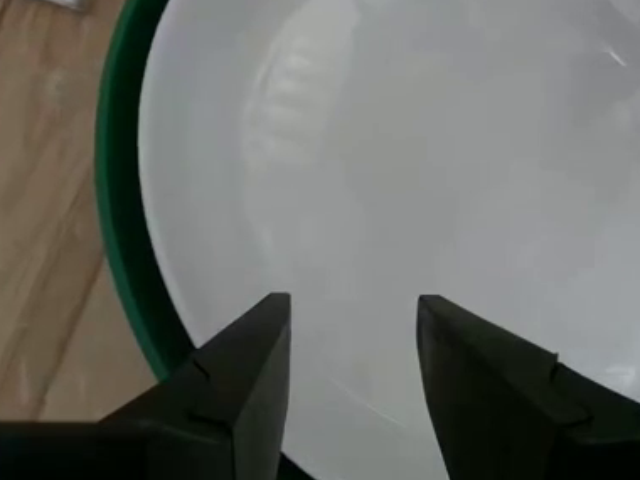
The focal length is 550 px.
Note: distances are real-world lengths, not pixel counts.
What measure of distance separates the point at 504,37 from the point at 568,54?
0.092 feet

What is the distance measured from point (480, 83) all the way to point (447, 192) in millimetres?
48

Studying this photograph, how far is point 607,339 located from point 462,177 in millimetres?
80

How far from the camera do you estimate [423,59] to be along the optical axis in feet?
0.700

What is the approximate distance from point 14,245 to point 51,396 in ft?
0.167

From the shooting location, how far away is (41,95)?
18.9 cm

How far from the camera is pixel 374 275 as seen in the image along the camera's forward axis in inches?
7.67

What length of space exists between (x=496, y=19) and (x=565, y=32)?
0.098 ft

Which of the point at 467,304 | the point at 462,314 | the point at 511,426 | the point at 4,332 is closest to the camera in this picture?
the point at 511,426

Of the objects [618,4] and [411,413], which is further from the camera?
[618,4]

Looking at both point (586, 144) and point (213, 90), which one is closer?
point (213, 90)

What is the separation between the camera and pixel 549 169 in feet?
0.706

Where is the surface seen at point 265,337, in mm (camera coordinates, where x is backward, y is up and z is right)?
(-83, -15, -8)

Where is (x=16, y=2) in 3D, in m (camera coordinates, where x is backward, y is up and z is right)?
(-0.194, 0.087, -0.112)

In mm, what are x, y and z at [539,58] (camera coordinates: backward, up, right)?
(-223, 75, 90)

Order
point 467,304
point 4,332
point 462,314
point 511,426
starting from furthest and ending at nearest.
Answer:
point 467,304
point 4,332
point 462,314
point 511,426

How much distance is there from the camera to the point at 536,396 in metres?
0.066

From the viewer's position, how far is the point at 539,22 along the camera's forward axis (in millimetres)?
225

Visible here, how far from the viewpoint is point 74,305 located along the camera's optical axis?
0.177 meters

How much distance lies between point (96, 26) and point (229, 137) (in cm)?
6.8

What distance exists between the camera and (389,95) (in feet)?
0.681

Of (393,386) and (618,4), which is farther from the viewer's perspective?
(618,4)

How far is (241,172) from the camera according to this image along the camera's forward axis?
0.622 feet
